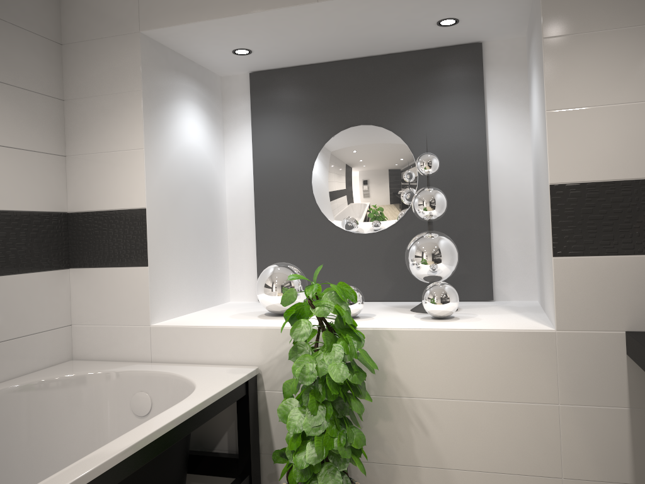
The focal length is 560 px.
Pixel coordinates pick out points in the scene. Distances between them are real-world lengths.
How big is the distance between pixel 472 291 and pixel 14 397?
222cm

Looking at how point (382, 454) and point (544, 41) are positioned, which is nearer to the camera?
point (544, 41)

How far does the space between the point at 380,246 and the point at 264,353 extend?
3.29 ft

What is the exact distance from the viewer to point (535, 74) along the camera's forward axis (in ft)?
8.25

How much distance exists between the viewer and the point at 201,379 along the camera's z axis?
229 cm

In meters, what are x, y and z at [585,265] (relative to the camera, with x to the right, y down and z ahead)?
(0.99, 0.16, 2.10)

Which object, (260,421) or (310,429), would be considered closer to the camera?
(310,429)

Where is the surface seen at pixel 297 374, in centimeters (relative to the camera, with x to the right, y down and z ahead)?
(-9, 54, 201)

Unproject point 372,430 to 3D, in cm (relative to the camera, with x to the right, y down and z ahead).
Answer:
(21, 86, 233)

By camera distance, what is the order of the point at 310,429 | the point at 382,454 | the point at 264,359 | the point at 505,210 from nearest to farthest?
the point at 310,429, the point at 382,454, the point at 264,359, the point at 505,210

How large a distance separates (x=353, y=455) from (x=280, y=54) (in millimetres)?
2090

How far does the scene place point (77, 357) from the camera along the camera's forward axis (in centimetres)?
276

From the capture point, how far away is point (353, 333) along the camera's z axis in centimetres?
215

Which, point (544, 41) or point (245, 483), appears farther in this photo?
point (245, 483)

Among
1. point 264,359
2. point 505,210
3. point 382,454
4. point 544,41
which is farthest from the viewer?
point 505,210

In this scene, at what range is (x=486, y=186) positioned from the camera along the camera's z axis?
299cm

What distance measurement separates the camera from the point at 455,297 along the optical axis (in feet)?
8.02

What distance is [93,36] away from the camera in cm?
274

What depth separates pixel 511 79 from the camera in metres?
2.98

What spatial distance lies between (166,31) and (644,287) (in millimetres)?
2328

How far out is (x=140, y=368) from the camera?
2.52 meters

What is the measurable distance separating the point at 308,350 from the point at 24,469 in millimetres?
1295

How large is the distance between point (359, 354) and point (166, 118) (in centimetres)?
157
